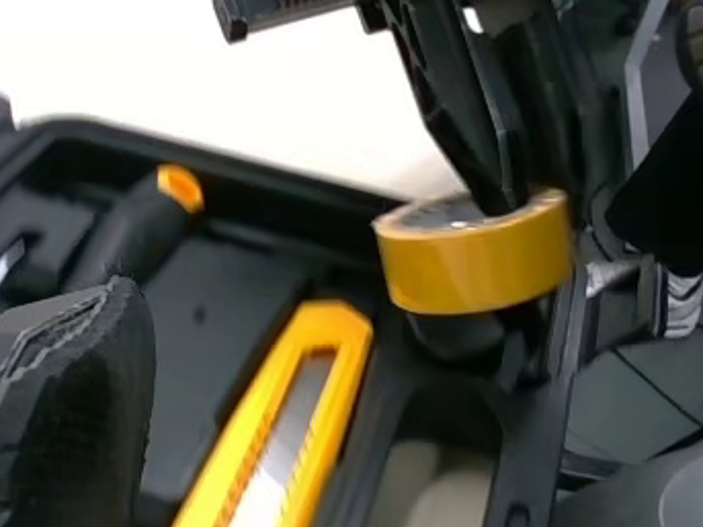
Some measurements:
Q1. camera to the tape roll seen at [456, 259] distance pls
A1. 19.7 centimetres

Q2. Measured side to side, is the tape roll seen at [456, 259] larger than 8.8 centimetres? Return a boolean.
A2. false

